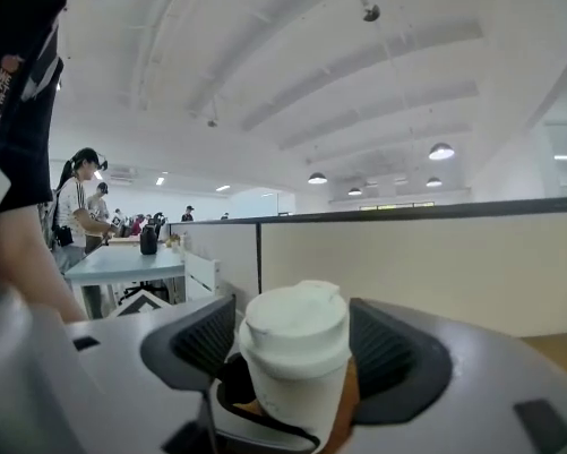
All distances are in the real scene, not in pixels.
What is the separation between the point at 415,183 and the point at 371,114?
3.20 meters

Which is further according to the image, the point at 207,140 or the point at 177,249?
the point at 207,140

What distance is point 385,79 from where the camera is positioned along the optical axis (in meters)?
2.25

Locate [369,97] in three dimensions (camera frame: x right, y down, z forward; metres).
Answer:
(1.816, -2.716, 2.798)

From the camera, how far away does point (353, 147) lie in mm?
4501

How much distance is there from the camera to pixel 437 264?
0.935 ft

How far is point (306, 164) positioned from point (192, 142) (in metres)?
3.73

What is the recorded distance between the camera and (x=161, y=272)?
0.85m

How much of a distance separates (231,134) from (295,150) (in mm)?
2034

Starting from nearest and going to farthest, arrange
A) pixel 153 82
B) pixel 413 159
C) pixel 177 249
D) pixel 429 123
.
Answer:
pixel 177 249, pixel 153 82, pixel 429 123, pixel 413 159

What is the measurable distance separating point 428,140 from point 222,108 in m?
5.34

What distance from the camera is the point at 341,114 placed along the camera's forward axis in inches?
136.89

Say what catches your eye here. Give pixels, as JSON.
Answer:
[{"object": "white lid", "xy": [295, 323]}]

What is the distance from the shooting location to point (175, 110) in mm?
3017

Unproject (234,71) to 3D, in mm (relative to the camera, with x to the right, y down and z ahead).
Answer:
(-826, -2510, 2118)

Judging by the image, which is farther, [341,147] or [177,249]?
[341,147]

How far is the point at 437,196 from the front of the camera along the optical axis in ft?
14.57

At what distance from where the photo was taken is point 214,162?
399.9 cm
